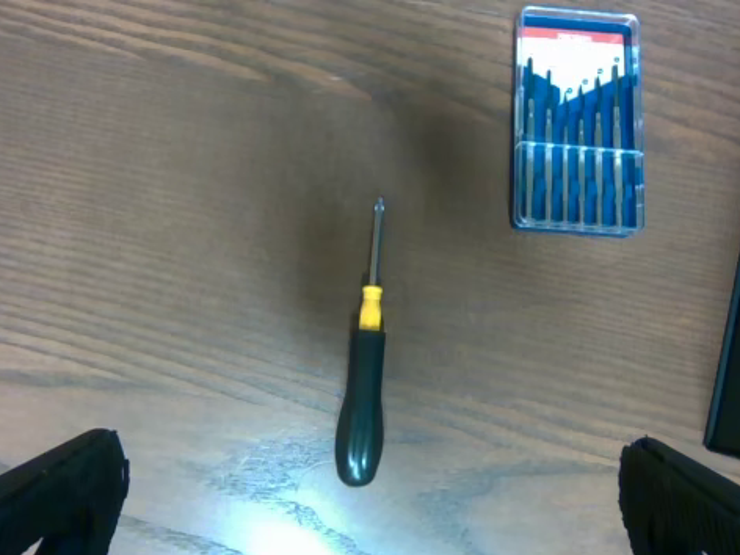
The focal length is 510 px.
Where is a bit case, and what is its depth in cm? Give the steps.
Position in the image: (579, 110)
Edge pixels: (515, 121), (642, 121)
Size in pixels = 642 - 515 = 127 px
Physical size ≈ 7.3 cm
Distance = focal length * physical size / size in pixels = 510 * 7.3 / 127 = 29.3 cm
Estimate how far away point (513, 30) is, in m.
0.307
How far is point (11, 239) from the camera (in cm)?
27.8
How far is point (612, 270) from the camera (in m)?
0.284
